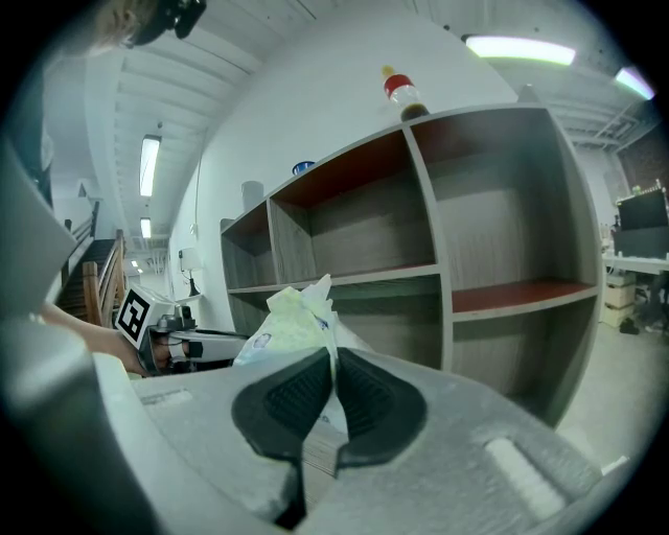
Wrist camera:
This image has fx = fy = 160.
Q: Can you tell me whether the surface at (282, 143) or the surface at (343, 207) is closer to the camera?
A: The surface at (343, 207)
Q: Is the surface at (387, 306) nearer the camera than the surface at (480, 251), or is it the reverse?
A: The surface at (480, 251)
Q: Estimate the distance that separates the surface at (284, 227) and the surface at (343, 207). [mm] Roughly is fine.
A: 154 mm
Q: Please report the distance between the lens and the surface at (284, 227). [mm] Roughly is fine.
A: 365 mm
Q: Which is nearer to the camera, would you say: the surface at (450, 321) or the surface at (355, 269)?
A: The surface at (450, 321)
